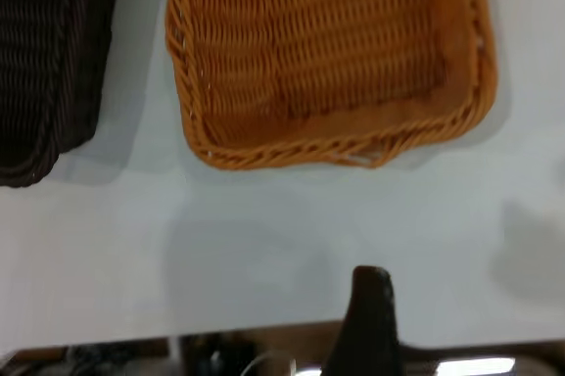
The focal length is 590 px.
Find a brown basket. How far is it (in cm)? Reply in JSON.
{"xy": [323, 33], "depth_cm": 44.9}
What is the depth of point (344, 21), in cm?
44.4
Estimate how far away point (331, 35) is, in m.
0.448
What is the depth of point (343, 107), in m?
0.440
